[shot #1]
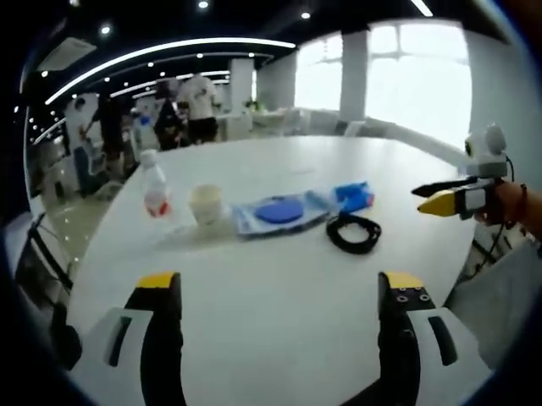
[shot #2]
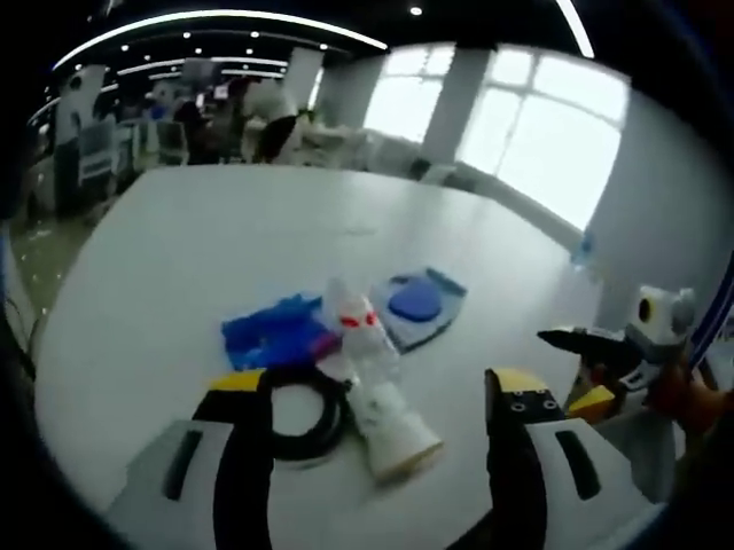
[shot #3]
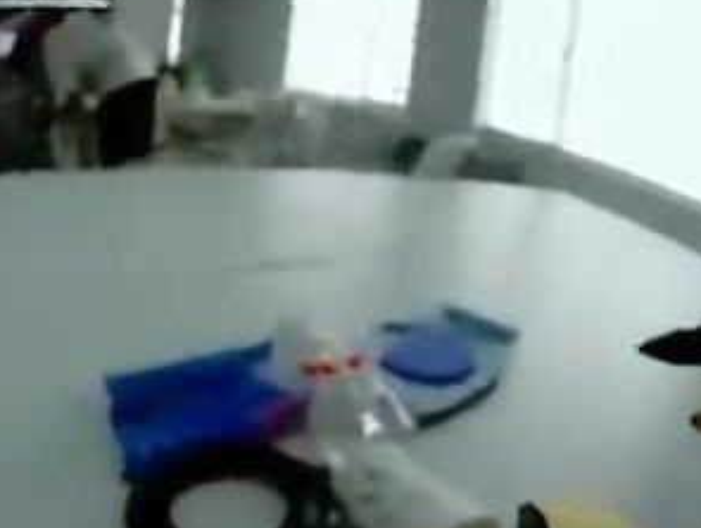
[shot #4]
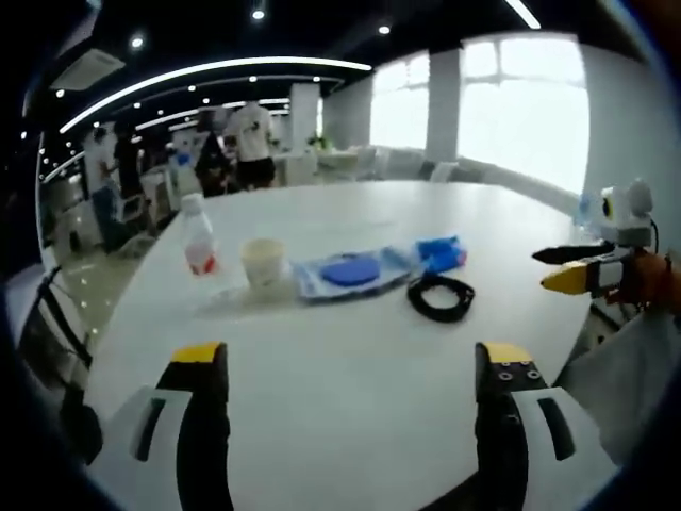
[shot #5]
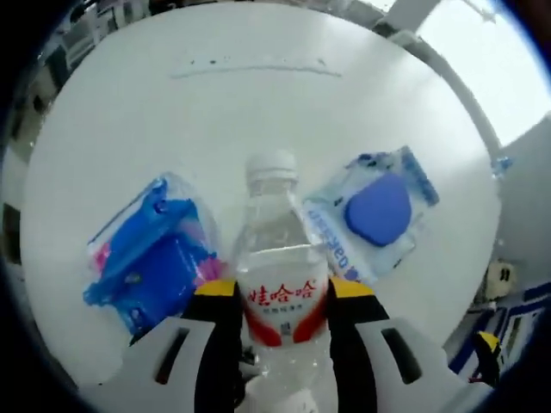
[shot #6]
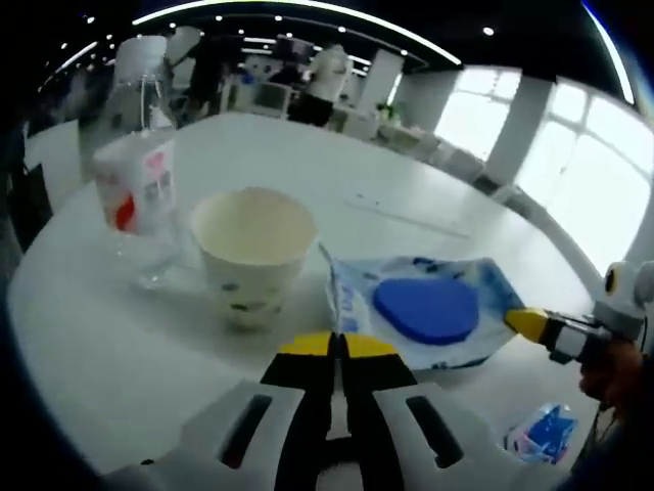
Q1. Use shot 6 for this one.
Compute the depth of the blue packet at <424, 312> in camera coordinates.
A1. 6.2 in.

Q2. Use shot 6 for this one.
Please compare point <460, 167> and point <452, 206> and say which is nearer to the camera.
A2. Point <452, 206>.

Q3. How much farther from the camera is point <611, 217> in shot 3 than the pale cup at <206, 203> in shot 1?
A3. 60.0 in.

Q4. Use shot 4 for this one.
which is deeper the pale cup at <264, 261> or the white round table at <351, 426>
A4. The pale cup.

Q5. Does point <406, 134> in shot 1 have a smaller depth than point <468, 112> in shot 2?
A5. Yes.

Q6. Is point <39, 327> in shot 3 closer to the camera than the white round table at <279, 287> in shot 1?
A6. No.

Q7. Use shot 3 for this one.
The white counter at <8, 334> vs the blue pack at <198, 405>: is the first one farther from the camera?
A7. Yes.

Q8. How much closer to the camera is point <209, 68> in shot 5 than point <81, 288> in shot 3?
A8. 11.1 in.

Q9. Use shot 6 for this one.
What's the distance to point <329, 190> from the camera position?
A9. 13.9 in.

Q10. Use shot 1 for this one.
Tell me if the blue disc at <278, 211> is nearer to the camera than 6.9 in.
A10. No.

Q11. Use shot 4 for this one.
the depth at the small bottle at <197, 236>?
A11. 10.2 in.

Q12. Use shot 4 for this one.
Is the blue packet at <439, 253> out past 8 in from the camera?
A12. Yes.

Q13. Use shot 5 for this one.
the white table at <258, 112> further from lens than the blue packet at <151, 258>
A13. Yes.

